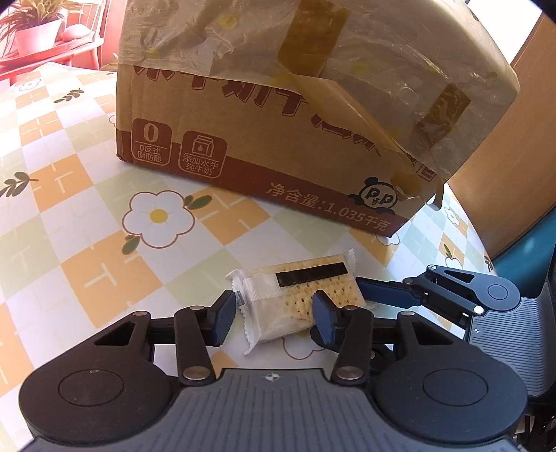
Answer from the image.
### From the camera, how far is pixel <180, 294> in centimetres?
16.0

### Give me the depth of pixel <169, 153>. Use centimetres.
19.1

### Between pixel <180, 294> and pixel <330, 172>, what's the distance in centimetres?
14.6

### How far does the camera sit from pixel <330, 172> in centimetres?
20.3

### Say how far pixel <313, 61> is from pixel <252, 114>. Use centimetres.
5.7

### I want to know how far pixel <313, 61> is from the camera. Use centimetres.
13.0

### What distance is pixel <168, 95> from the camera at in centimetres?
15.1

